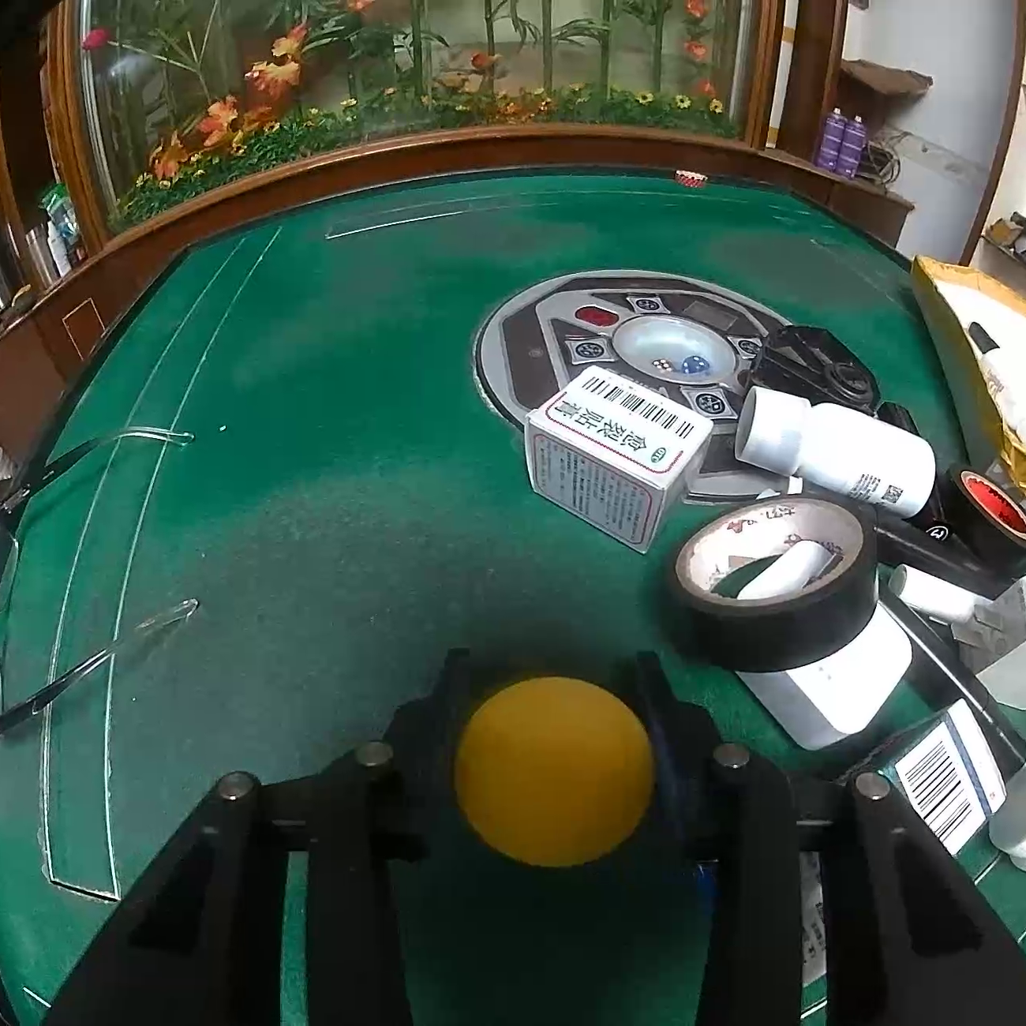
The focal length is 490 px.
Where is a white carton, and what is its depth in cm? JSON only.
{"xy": [613, 454], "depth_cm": 13.3}
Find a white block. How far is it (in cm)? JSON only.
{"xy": [834, 687], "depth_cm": 10.2}
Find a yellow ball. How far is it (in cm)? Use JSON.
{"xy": [554, 769], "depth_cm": 9.0}
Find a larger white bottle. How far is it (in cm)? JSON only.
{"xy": [838, 450], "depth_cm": 14.5}
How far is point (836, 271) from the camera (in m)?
0.337
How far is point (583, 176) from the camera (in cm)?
45.9
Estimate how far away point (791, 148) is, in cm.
105.6
